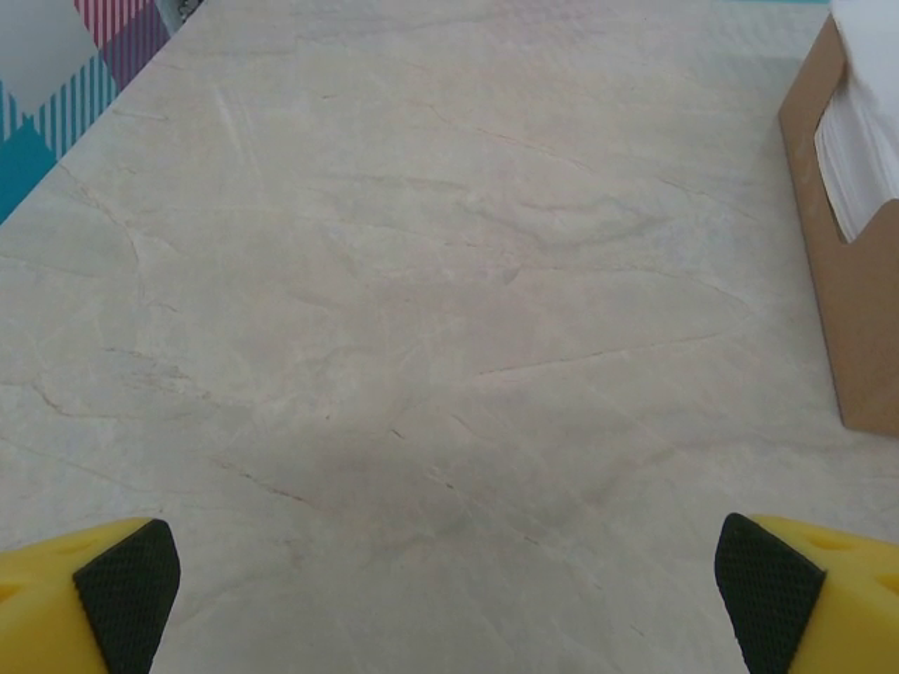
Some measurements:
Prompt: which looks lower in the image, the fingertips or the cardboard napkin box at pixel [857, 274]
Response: the fingertips

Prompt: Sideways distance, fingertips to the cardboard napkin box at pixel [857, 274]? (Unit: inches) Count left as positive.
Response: -6.0

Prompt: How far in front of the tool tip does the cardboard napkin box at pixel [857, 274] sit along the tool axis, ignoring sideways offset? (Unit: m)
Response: 0.123

